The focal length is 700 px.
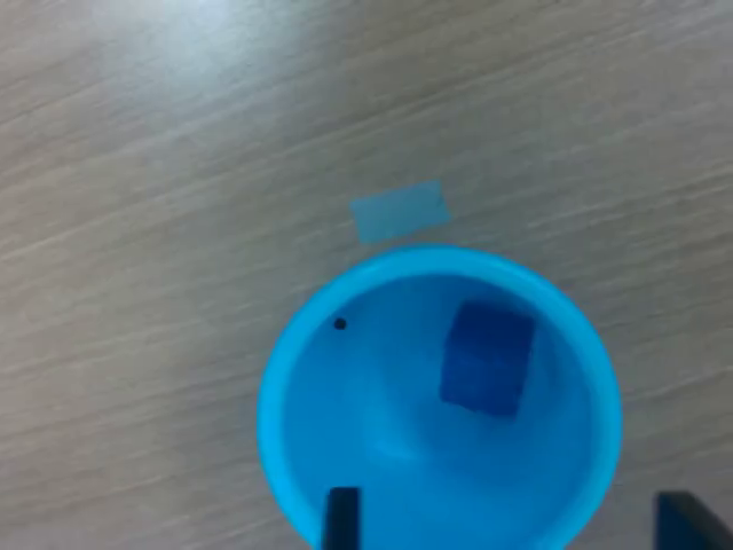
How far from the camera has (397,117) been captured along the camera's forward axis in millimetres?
248

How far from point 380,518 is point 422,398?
5.2 centimetres

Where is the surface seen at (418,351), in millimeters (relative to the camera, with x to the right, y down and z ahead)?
(20, 28, 261)

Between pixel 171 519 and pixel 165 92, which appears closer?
pixel 165 92

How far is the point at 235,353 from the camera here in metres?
0.267

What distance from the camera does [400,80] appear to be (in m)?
0.245

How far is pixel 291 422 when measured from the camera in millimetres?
209

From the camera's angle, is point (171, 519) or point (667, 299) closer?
point (667, 299)

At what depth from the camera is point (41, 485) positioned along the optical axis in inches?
11.07

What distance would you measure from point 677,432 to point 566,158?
11.3 cm

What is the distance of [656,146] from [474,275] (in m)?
0.106

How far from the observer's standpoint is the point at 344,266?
0.259 metres

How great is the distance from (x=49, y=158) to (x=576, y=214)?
0.626ft

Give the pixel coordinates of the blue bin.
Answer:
(441, 402)

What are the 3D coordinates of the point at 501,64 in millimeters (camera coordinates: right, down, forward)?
(47, -73, 243)

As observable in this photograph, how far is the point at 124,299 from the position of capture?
265 mm

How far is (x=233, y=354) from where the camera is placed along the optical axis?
267 millimetres
